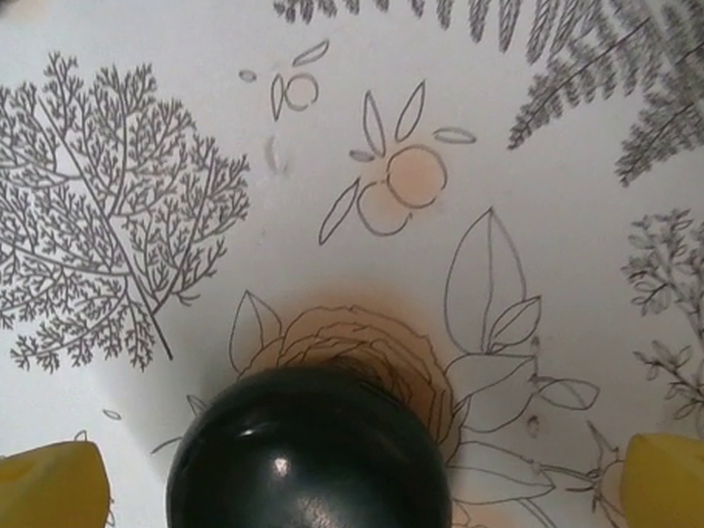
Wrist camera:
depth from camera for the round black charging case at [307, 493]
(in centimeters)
9.9 cm
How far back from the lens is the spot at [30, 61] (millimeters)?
109 mm
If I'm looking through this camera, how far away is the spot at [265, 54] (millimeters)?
103 mm
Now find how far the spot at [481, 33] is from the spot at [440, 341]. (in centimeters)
5.4 cm
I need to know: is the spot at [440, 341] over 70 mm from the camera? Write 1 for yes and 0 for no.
1
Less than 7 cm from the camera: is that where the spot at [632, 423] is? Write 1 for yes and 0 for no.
0
